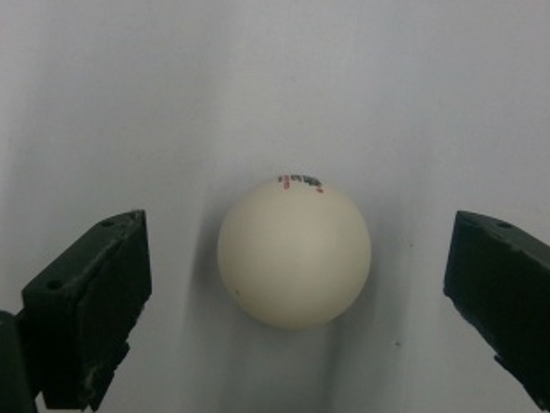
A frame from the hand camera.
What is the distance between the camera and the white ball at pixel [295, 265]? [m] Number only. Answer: 0.090
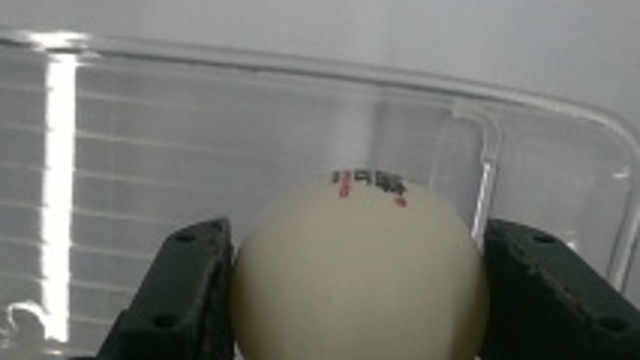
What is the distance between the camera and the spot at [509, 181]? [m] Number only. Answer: 0.181
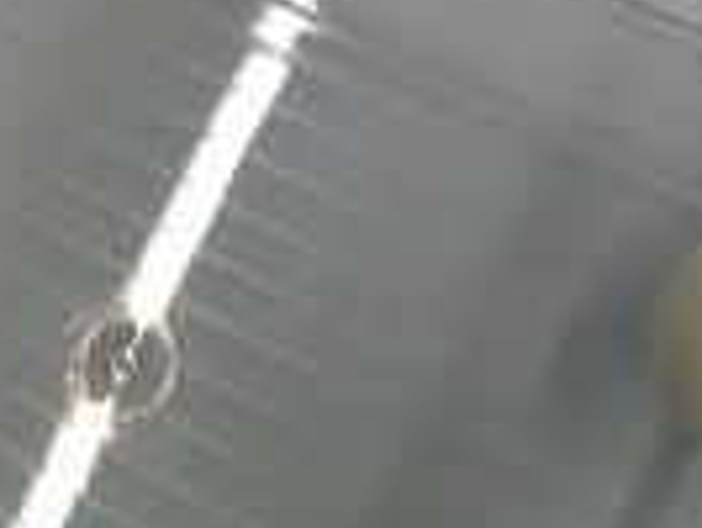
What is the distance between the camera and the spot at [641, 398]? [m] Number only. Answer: 0.211
